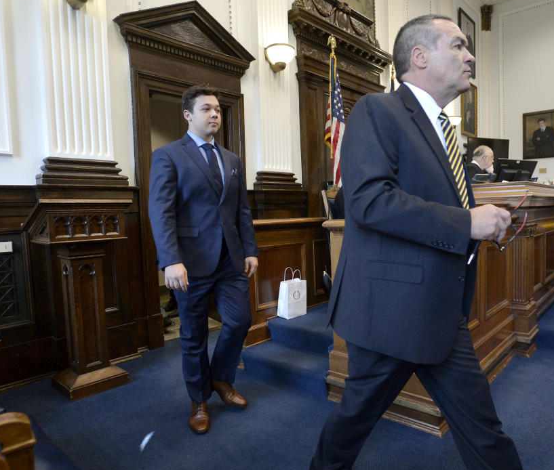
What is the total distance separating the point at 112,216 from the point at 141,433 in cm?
137

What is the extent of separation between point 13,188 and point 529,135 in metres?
9.80

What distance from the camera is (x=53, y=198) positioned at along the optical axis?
2896mm

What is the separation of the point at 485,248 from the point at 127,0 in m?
3.25

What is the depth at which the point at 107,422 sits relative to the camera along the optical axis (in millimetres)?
2292

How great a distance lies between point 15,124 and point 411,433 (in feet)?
9.88

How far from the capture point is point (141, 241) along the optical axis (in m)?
3.49

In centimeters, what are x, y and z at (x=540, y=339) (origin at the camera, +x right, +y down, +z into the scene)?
(198, 79, 329)

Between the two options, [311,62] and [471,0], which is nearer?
[311,62]

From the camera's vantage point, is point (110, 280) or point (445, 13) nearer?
point (110, 280)

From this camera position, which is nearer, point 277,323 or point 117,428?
point 117,428

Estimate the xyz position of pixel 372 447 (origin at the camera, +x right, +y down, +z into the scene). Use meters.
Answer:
(0.44, 0.98, 1.97)

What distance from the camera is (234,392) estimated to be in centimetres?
242

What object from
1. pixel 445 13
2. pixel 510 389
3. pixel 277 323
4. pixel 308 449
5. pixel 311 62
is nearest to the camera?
pixel 308 449

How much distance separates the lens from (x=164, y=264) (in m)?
1.98

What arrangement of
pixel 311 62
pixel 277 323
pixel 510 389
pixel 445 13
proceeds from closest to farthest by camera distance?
1. pixel 510 389
2. pixel 277 323
3. pixel 311 62
4. pixel 445 13

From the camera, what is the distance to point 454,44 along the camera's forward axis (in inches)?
50.7

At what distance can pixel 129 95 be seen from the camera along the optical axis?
3.49m

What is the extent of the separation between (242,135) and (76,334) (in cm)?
242

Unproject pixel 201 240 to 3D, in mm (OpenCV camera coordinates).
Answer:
(-381, 26, 2161)

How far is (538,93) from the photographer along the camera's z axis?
9260 millimetres

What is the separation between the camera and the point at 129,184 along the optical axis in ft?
11.5

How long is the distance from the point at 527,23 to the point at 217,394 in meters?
10.4
